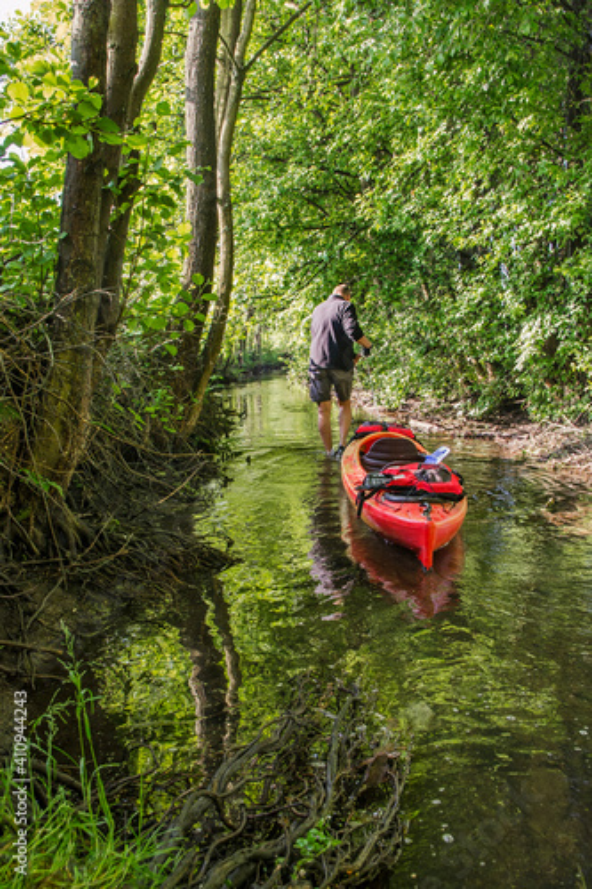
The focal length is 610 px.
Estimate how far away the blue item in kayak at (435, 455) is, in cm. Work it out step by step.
Endpoints: (425, 463), (449, 448)
Real size ≈ 28.0 cm
Apparent size = √((449 - 425)² + (463 - 448)²) = 28 px
Distance from the camera = focal length × real size / apparent size = 610 × 28.0 / 28 = 610.0 cm
